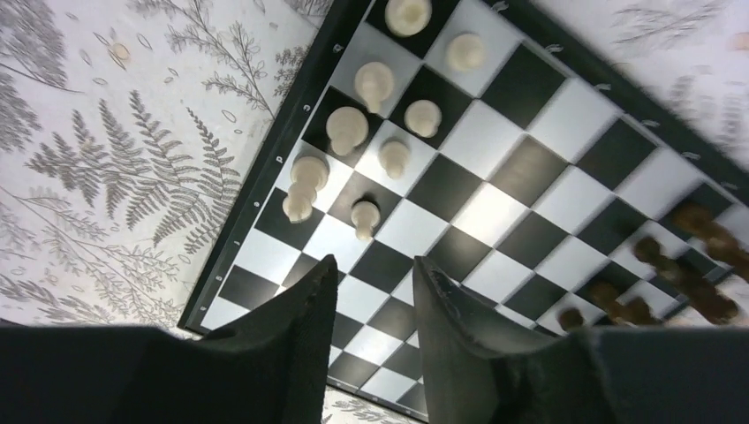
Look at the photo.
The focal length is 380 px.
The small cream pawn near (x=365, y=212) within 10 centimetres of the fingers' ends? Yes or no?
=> yes
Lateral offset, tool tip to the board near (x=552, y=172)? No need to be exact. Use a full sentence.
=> For the fingers to line up with the board near (x=552, y=172), the hand should shift 9 centimetres to the right.
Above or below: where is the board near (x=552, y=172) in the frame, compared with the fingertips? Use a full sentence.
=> In the frame, the board near (x=552, y=172) is above the fingertips.
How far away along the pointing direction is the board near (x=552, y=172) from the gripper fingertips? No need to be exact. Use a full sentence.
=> The approach-axis offset between the TCP and the board near (x=552, y=172) is 6 centimetres.
